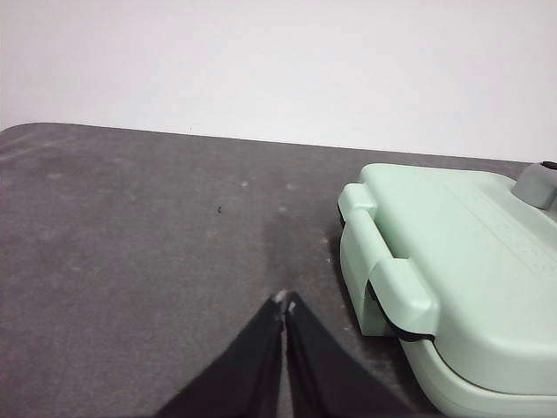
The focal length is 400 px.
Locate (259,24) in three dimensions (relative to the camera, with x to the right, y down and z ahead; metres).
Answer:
(-0.030, -0.290, 0.633)

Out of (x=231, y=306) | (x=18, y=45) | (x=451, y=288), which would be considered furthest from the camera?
(x=18, y=45)

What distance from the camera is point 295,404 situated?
0.105m

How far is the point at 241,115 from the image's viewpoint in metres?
0.698

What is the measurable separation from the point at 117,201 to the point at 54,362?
23.1cm

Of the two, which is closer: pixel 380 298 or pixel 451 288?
pixel 451 288

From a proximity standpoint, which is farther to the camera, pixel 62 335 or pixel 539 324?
pixel 62 335

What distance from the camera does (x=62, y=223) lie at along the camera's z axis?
0.407m

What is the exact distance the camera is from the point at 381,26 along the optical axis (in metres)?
0.646

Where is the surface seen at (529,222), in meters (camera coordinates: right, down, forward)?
(0.200, 0.011, 0.319)

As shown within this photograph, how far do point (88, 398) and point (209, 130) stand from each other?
52.6 cm

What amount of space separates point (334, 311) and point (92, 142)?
1.558 feet

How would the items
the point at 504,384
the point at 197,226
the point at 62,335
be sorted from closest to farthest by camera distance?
the point at 504,384
the point at 62,335
the point at 197,226

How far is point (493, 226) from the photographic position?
0.306 metres

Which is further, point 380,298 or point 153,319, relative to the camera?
point 153,319

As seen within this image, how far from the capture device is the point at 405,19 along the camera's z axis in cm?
64.4

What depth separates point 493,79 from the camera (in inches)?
27.48

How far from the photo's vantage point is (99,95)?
2.180 feet

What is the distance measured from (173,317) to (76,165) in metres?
0.326

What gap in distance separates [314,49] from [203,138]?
237 mm

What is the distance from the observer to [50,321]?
29.2 centimetres

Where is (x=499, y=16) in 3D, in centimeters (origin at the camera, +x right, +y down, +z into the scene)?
(35.9, -31.3, 64.9)

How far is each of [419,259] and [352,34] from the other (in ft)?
1.638
